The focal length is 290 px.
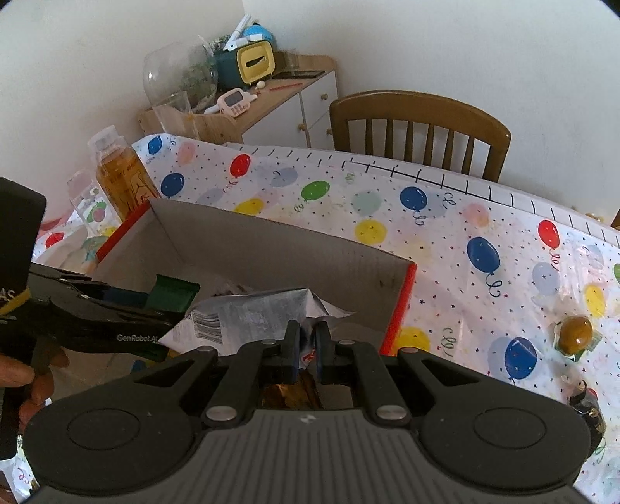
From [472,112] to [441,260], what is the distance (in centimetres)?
45.1

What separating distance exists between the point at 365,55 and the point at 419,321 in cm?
94.7

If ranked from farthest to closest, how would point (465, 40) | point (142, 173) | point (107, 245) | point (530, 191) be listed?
point (530, 191) → point (465, 40) → point (142, 173) → point (107, 245)

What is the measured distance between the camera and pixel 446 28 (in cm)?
61.4

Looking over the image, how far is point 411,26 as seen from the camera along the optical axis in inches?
26.18

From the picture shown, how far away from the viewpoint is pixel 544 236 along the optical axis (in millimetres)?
296

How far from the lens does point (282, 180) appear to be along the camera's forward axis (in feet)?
1.453

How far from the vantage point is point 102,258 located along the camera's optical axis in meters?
0.240

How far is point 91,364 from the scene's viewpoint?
0.238m

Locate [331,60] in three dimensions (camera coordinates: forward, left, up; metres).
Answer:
(0.859, -0.087, 0.705)

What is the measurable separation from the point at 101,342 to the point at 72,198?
307 millimetres

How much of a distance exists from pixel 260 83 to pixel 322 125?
10.10 inches

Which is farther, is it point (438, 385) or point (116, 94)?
point (116, 94)

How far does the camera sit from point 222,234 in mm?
263

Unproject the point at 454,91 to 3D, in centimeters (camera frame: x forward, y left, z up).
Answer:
(77.1, -49.6, 56.4)

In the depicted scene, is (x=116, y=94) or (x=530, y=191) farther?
(x=530, y=191)

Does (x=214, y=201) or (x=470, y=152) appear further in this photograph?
(x=470, y=152)

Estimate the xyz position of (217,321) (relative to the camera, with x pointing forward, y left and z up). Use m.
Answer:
(0.154, 0.050, -0.035)

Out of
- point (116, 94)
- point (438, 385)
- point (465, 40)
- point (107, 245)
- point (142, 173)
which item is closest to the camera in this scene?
point (438, 385)

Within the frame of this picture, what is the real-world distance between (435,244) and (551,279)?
16.2 cm

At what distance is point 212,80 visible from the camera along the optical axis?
69.7cm

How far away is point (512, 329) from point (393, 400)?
25.8 cm

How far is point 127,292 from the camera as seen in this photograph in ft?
0.731
